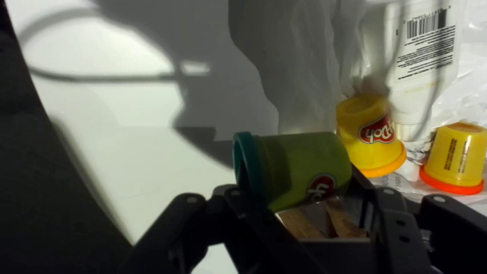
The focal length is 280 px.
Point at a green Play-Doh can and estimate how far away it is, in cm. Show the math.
Location: (304, 161)
Endpoints: (292, 134), (292, 207)
Span in pixels = 207 - 134 = 73 px
True span ≈ 3.7 cm
Depth = focal length · true span / span in pixels = 280 · 3.7 / 73 = 14.2 cm
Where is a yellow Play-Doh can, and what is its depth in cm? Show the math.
Location: (365, 140)
Endpoints: (354, 95), (383, 175)
Span in pixels = √((383 - 354)² + (175 - 95)²) = 85 px
True span ≈ 6.9 cm
Depth = focal length · true span / span in pixels = 280 · 6.9 / 85 = 22.7 cm
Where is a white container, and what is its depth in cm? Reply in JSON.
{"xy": [425, 72], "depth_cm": 20.2}
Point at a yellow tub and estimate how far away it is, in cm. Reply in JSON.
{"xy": [454, 160], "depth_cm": 24.1}
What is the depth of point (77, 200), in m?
0.253
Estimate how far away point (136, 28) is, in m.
0.193
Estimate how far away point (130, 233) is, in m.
0.283
